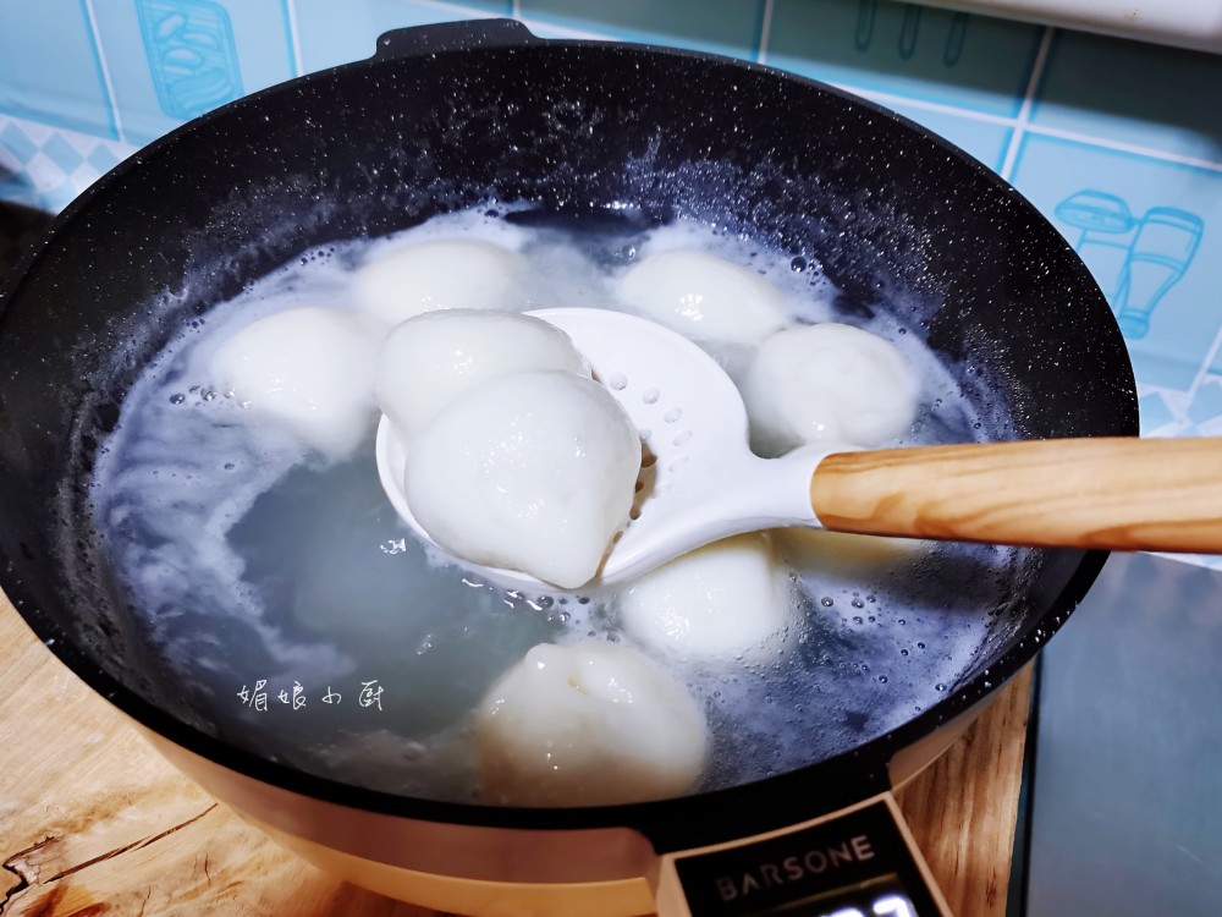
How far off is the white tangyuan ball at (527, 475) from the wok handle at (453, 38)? 0.169 meters
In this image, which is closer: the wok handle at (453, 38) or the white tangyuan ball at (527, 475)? The white tangyuan ball
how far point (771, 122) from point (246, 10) 0.221 meters
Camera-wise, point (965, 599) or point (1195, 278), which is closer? Point (965, 599)
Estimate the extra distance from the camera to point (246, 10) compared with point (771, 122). 0.084 meters
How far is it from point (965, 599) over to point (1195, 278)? 0.177 meters
